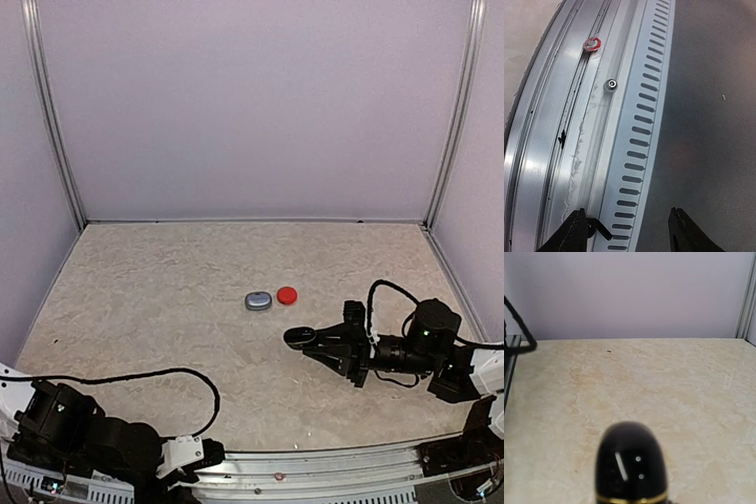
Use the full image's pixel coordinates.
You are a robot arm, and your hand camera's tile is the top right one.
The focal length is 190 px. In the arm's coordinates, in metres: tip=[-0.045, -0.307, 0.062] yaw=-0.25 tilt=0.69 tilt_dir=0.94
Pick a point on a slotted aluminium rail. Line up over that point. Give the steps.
Slotted aluminium rail: pixel (614, 131)
Going straight down, the gripper lands at: (608, 198)
Gap right in the image ≈ 0.006 m
Gap up in the image ≈ 0.057 m
Image right, in the arm's axes = (cos(yaw), sin(yaw)) = (cos(-0.25), sin(-0.25)) = (0.969, -0.247)
Image up, in the arm's axes = (-sin(yaw), cos(yaw)) = (0.247, 0.969)
Move = gap right × image right + gap up × image up = 0.006 × (0.969, -0.247) + 0.057 × (0.247, 0.969) = (0.020, 0.054) m
Target = tip + move = (-0.045, -0.307) + (0.020, 0.054) = (-0.025, -0.253) m
Length of the move = √(0.020² + 0.054²) = 0.058 m
Lined up to begin with (within 0.02 m)? 0.058 ≥ 0.02, so no
